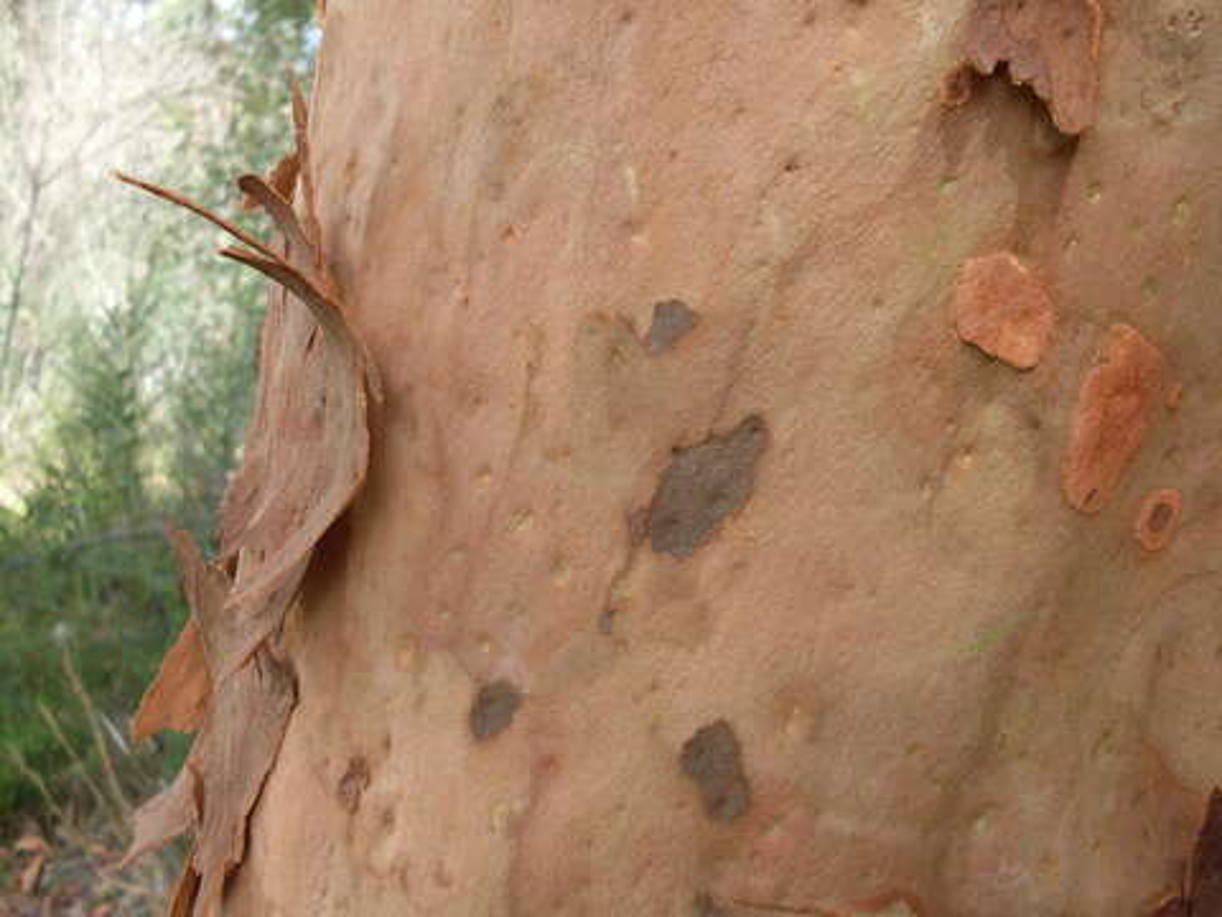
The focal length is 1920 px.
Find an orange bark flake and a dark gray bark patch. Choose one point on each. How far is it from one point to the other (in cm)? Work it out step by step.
Orange bark flake: pixel (1111, 416), depth ≈ 62.8 cm
Dark gray bark patch: pixel (706, 487), depth ≈ 63.5 cm
Difference across the image ≈ 13.4 cm
Depth difference = 63.5 - 62.8 = 0.7 cm
Distance = √(difference across the image² + depth difference²) = √(13.4² + 0.7²) = 13.4 cm
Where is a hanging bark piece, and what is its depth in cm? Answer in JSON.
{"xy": [288, 413], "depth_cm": 74.3}
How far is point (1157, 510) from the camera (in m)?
0.64
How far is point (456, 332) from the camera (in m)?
0.67
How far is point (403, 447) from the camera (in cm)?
67.7
